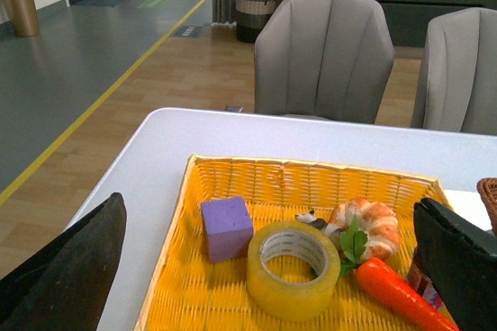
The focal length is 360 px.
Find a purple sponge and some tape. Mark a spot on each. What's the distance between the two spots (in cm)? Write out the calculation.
Purple sponge: at (229, 227), depth ~ 44.4 cm
Tape: at (289, 300), depth ~ 38.6 cm
Gap in the image plane ~ 9.3 cm
Depth gap = 44.4 - 38.6 = 5.8 cm
Distance = sqrt(gap in the image plane**2 + depth gap**2) = sqrt(9.3**2 + 5.8**2) = 11.0 cm
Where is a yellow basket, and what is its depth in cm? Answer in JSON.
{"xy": [196, 302], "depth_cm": 42.6}
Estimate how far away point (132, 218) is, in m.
0.559
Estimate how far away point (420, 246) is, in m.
0.097
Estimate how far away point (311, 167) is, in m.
0.550
